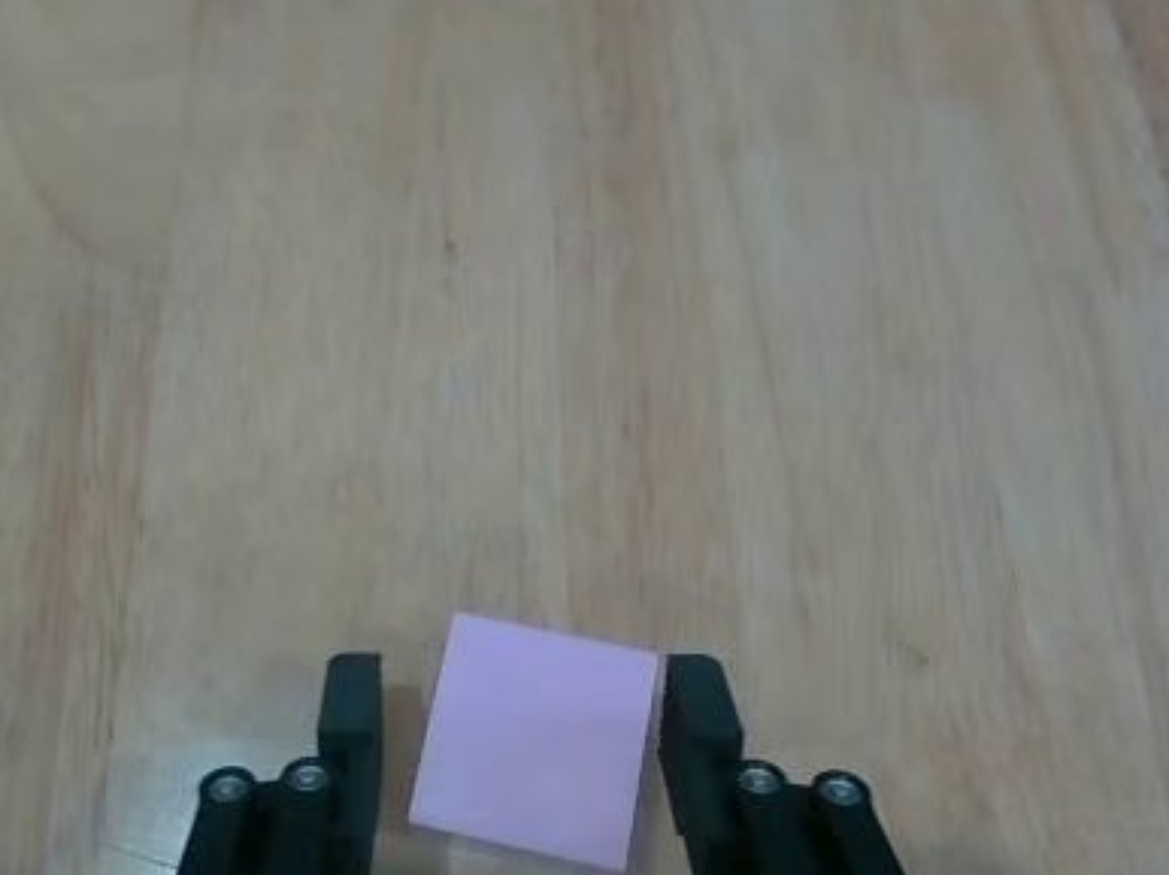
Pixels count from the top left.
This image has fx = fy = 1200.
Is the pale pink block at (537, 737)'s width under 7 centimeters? yes
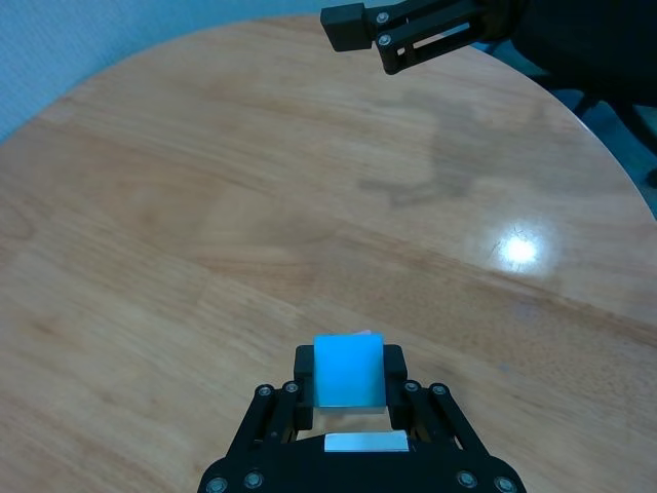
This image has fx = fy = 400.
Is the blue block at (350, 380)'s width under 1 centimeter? no
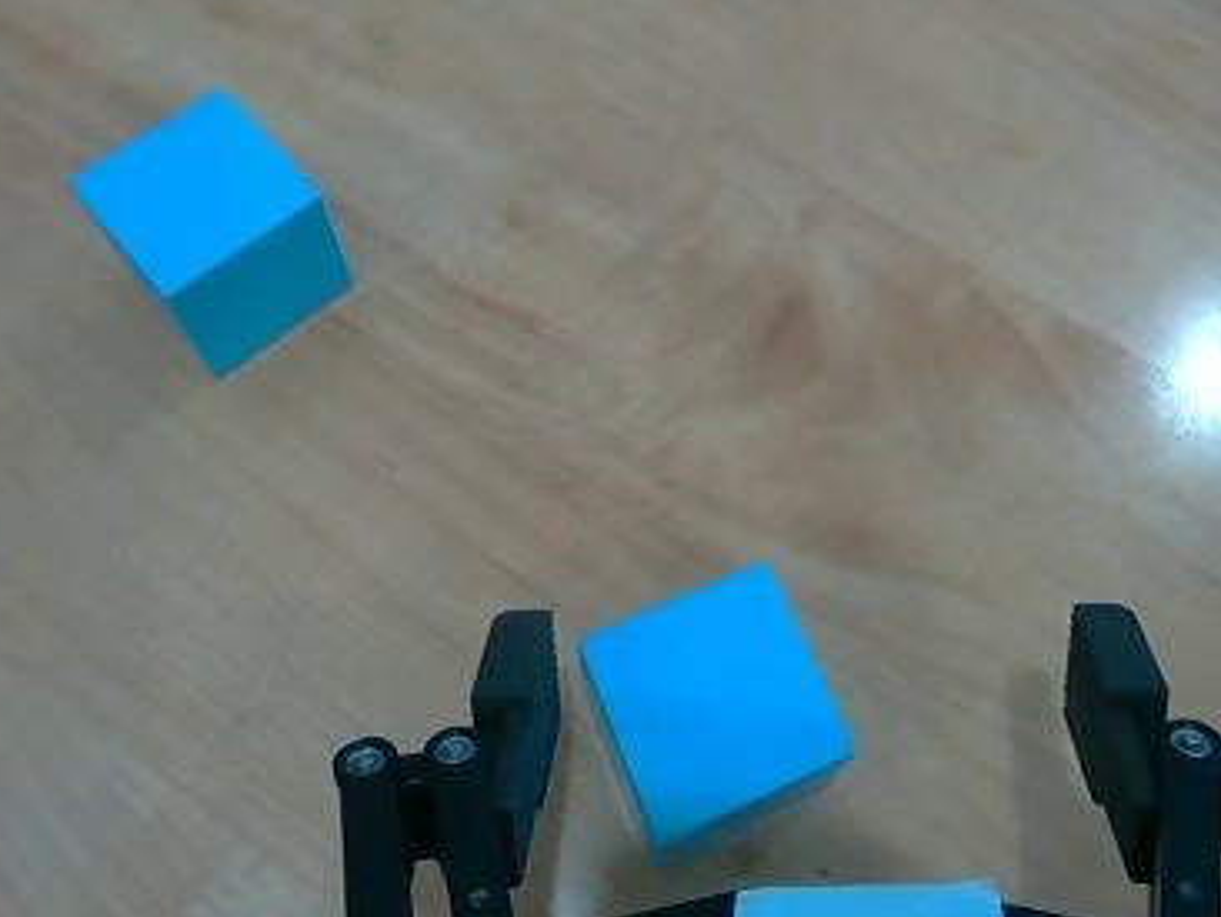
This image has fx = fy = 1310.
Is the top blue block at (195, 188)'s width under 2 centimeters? no
